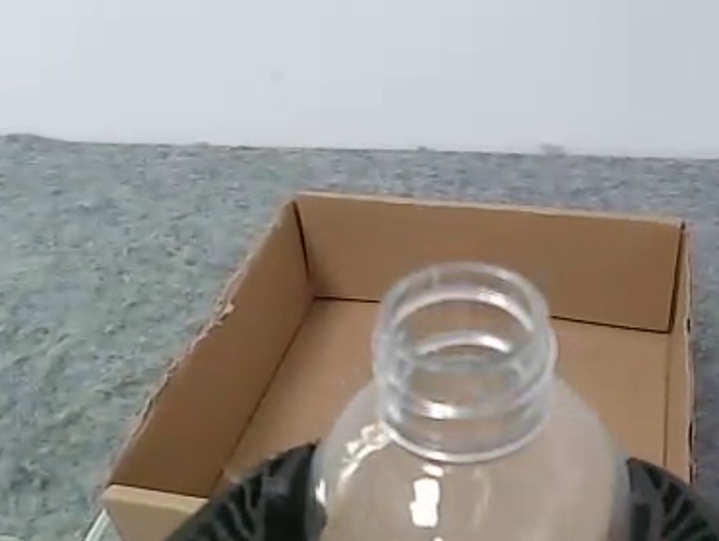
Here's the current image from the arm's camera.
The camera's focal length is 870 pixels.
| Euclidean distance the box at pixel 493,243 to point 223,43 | 8.4 inches |
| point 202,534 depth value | 4.1 inches |
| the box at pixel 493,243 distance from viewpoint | 13.5 inches |
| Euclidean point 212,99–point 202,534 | 16.6 inches |
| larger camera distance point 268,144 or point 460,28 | point 268,144 |
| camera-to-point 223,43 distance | 18.8 inches |
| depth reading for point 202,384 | 11.7 inches |
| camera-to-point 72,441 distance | 13.4 inches |
